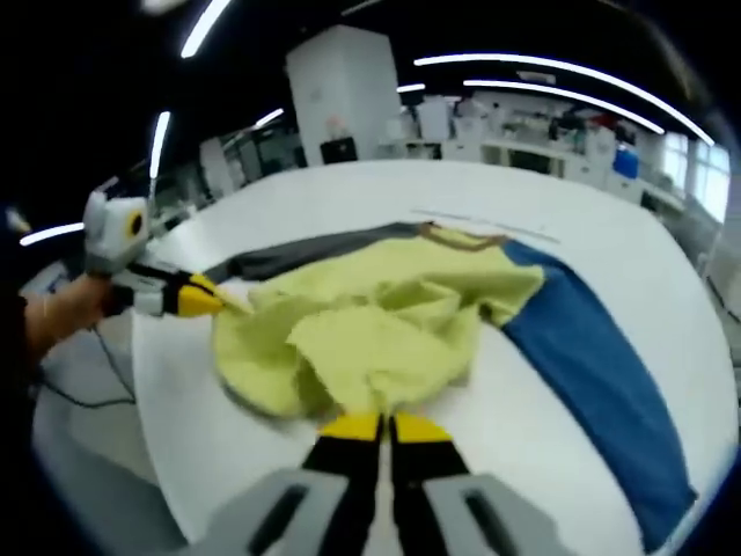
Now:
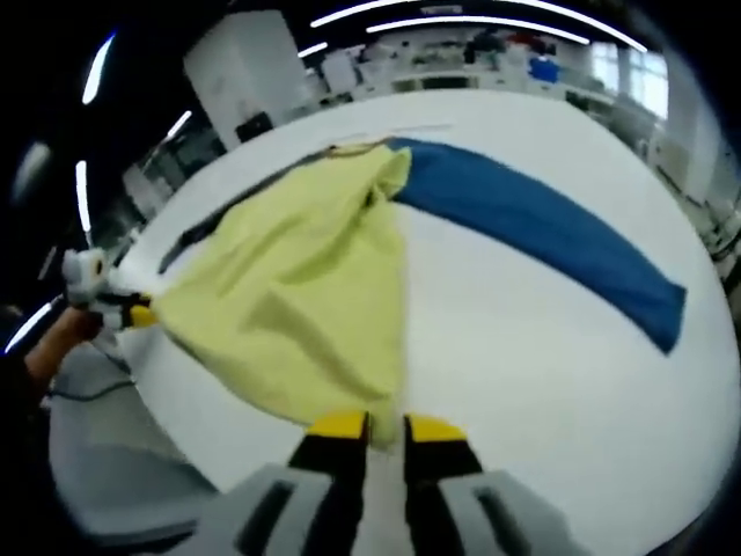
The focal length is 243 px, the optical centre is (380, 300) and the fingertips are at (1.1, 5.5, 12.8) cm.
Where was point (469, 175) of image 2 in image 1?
[578, 320]
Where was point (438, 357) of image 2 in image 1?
out of view
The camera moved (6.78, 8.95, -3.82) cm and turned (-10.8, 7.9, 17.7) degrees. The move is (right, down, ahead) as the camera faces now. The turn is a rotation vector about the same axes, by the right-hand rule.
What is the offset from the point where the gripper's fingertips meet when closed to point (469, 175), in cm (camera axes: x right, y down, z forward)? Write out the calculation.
In image 1: (578, 320)
Lens distortion: too large to triangulate
Depth by eye ≈ 22.9 cm
Right of the camera ≈ 9.8 cm
Down from the camera ≈ -13.7 cm
Offset = (right, down, depth) - fingertips = (9.8, -13.7, 22.9) - (1.1, 5.5, 12.8) = (8.7, -19.2, 10.1) cm
Between the fingers? no
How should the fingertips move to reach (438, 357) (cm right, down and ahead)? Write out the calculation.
In image 1: out of view, so can't triangulate
Depth by eye ≈ 13.4 cm
Right of the camera ≈ 3.3 cm
Down from the camera ≈ 3.3 cm
Offset = (right, down, depth) - fingertips = (3.3, 3.3, 13.4) - (1.1, 5.5, 12.8) = (2.2, -2.2, 0.6) cm
Between the fingers? no
